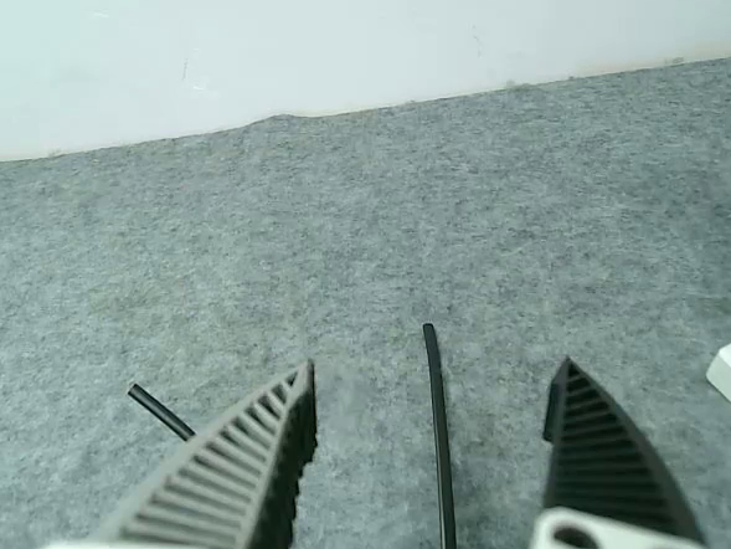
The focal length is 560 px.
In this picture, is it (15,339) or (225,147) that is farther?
(225,147)

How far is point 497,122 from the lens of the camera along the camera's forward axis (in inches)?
16.15

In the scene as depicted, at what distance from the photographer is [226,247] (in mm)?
352

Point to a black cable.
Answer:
(444, 488)

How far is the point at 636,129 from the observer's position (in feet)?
1.23

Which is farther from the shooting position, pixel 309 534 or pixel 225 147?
pixel 225 147

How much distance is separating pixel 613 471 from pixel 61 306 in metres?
0.33

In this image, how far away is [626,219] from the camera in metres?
0.31

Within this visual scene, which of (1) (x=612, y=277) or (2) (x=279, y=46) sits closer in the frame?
(1) (x=612, y=277)

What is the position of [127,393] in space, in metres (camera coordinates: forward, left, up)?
(0.280, 0.118, -0.059)

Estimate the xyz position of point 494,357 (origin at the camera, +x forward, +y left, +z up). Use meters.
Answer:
(0.259, -0.060, -0.038)

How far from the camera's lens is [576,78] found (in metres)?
0.44

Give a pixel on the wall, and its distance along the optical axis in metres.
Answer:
(291,42), 0.422 metres

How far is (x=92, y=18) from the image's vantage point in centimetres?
40.7

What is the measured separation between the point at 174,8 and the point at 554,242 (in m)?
0.31

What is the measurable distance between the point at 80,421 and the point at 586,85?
0.41 meters

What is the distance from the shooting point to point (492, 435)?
23.1cm

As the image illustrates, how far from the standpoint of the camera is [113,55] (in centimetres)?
42.5

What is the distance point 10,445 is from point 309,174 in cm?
23.8
